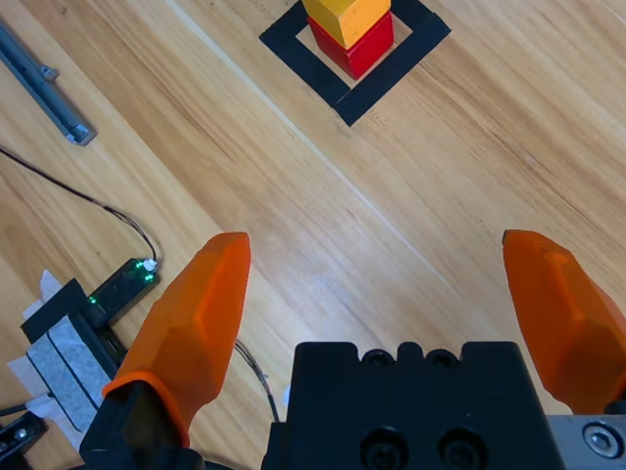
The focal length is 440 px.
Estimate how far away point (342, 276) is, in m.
0.31
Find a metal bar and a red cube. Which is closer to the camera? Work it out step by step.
Metal bar: pixel (36, 77), depth ≈ 33.7 cm
Red cube: pixel (355, 60), depth ≈ 30.1 cm
Depths: 30.1 < 33.7
Closer to the camera: red cube
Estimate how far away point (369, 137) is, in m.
0.32
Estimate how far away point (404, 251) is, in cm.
30.7
